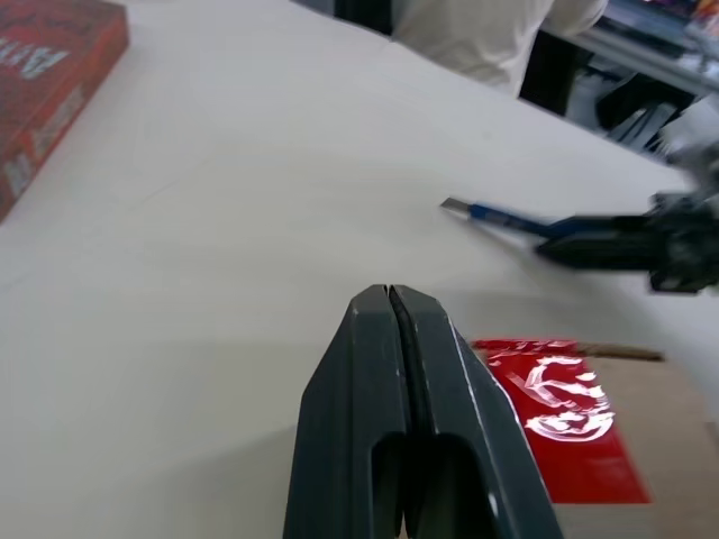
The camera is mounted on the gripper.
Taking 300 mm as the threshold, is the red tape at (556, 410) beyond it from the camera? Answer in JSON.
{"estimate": false}
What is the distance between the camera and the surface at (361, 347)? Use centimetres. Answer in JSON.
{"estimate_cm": 6.7}
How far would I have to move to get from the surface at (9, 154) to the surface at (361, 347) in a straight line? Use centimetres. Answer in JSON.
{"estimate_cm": 24.2}
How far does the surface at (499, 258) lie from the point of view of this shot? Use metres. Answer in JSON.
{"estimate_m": 0.294}
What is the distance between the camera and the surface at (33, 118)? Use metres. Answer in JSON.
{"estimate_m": 0.240}
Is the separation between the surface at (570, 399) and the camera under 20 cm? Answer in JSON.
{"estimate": true}
